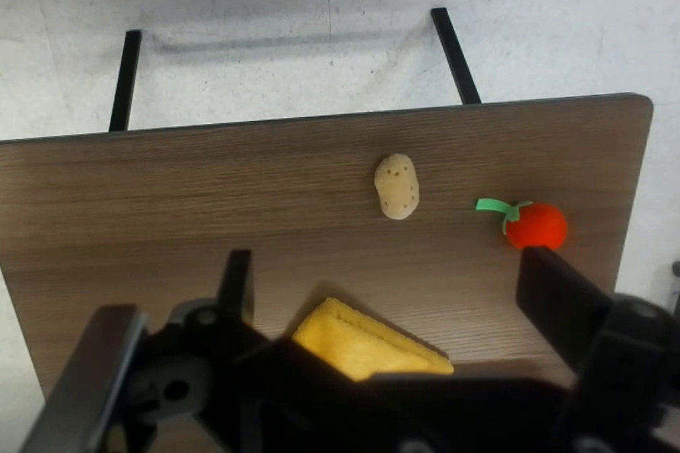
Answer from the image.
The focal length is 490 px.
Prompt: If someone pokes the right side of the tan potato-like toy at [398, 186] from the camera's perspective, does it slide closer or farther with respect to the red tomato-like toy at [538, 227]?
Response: farther

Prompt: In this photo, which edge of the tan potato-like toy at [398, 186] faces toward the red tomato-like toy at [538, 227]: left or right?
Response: right

